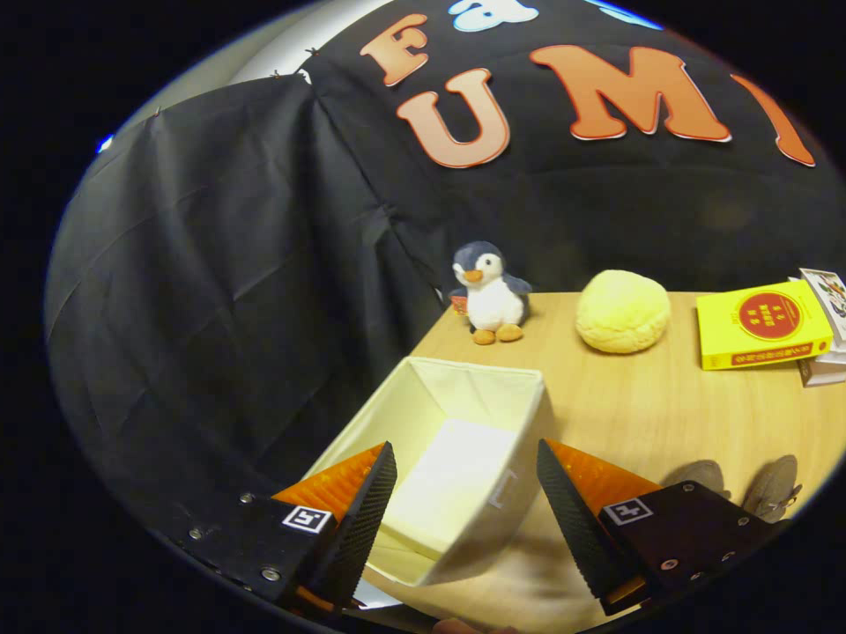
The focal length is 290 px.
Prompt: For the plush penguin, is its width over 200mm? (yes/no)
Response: No.

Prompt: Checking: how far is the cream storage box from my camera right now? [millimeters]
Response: Roughly 445mm from the viewpoint.

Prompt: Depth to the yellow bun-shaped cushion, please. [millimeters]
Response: Estimated at 406mm.

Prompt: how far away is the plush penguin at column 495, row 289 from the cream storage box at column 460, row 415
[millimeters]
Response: approx 288mm

